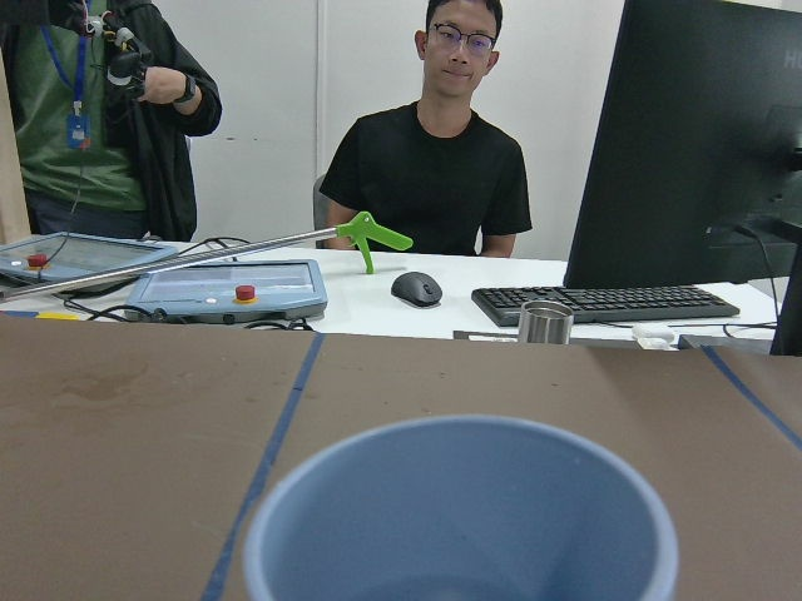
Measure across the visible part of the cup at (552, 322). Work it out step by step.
True size: about 5.6 cm
Edge pixels: (519, 322), (572, 322)
Size in the image = 572 - 519 = 53 px
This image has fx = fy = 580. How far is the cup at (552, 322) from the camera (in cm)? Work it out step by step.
Depth = focal length * true size / size in the image = 580 * 5.6 / 53 = 61.3 cm
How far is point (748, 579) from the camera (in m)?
0.317
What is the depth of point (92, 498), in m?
0.349
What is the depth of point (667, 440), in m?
0.446
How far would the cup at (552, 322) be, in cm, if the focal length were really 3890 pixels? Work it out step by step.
Depth = focal length * true size / size in the image = 3890 * 5.6 / 53 = 411.0 cm
